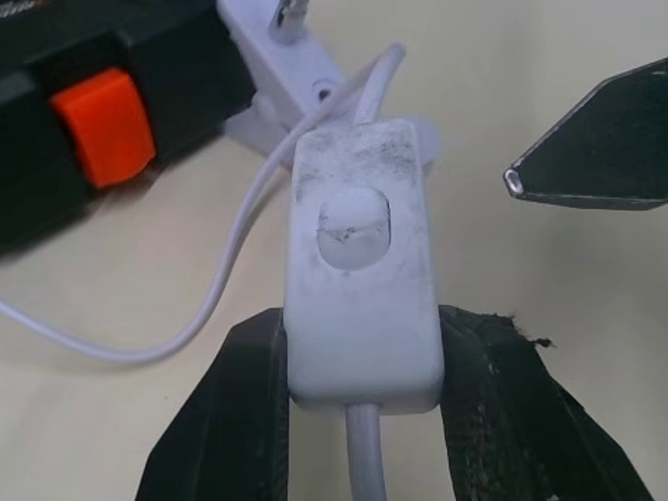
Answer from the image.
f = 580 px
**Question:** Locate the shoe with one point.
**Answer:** shoe not visible

